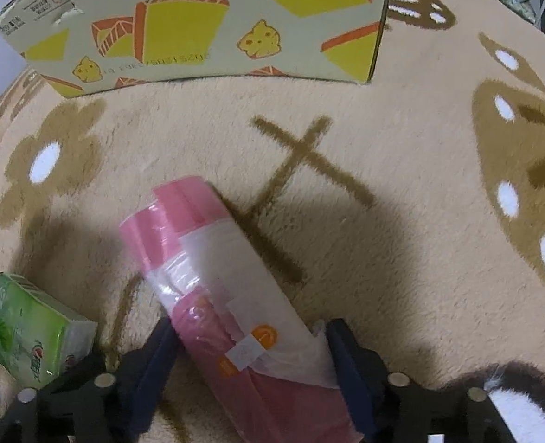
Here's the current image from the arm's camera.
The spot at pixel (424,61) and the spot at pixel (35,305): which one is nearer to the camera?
the spot at pixel (35,305)
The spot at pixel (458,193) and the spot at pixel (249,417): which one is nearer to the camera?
the spot at pixel (249,417)
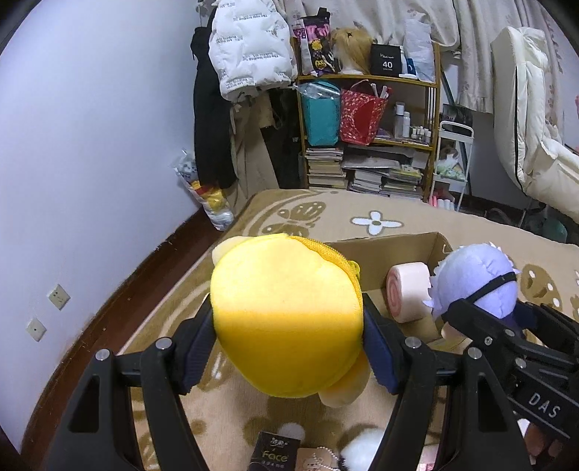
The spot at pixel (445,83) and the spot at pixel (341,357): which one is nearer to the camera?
the spot at pixel (341,357)
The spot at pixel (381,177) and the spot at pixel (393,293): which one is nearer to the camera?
the spot at pixel (393,293)
